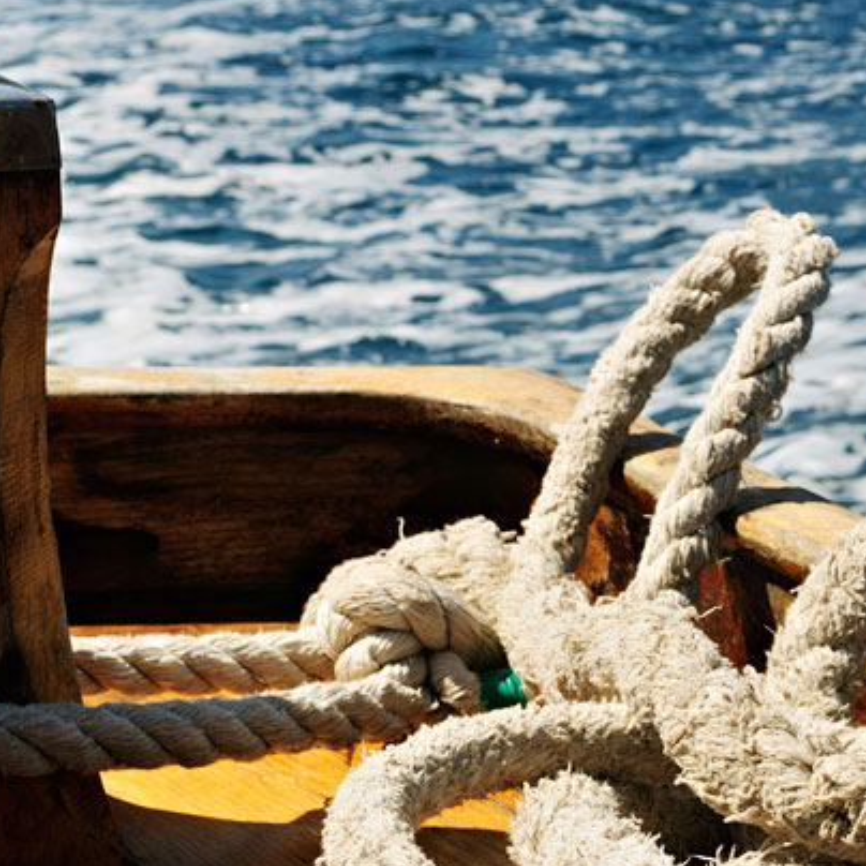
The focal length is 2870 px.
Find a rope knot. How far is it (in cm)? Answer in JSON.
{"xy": [414, 616], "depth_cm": 143.4}
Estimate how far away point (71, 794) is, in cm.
127.9
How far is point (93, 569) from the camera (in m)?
1.653
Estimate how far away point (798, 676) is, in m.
1.330
